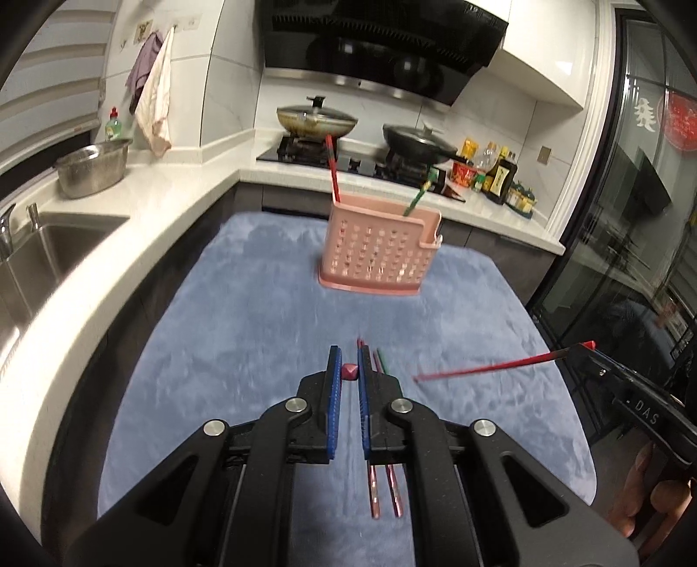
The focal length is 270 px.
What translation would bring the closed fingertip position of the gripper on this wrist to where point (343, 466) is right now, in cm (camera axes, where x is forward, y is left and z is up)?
(10.1, 0.6, -15.6)

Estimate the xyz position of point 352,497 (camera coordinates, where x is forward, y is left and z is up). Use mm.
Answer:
(205, -3, -215)

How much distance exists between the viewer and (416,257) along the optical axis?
433 millimetres

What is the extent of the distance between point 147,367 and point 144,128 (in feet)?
2.395

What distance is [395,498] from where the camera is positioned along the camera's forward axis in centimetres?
20.6

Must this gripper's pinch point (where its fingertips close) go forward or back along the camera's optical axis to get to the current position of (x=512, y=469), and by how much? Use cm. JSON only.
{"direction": "back", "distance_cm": 8.7}

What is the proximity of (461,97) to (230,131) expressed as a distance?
43.92 inches

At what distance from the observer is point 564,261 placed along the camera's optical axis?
945 millimetres

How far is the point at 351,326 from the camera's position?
1.286 feet

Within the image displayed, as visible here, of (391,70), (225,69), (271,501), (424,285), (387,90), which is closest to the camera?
(271,501)

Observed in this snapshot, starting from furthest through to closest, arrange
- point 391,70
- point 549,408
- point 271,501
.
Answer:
1. point 391,70
2. point 549,408
3. point 271,501

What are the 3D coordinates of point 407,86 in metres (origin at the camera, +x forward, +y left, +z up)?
(0.952, -0.264, 0.889)

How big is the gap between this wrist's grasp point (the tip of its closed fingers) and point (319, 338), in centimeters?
23.9

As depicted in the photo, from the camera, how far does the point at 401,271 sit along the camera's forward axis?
44.8 cm

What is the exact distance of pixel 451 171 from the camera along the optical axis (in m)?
1.242

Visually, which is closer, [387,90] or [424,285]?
[424,285]

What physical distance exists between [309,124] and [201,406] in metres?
0.889

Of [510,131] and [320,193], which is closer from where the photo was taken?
[320,193]

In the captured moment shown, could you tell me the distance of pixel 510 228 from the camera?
852 millimetres

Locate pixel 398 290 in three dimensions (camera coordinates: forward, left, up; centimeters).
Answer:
(47.3, -8.9, -1.3)

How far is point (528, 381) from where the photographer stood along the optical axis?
0.362 m

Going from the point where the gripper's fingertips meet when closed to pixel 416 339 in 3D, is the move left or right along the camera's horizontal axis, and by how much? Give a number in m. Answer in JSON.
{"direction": "right", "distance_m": 0.103}

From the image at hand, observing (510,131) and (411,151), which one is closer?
(411,151)

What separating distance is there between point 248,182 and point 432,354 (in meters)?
0.695

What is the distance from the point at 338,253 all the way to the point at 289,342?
0.156m

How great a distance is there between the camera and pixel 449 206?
0.816 meters

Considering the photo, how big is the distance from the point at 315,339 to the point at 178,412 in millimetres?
206
